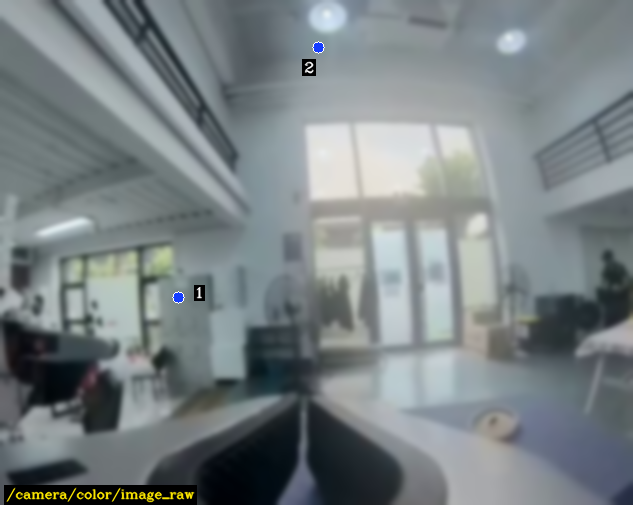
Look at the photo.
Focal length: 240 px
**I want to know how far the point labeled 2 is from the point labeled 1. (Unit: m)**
Approximately 4.99 meters

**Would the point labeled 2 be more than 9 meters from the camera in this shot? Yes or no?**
No

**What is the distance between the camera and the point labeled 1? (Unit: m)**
Approximately 3.38 meters

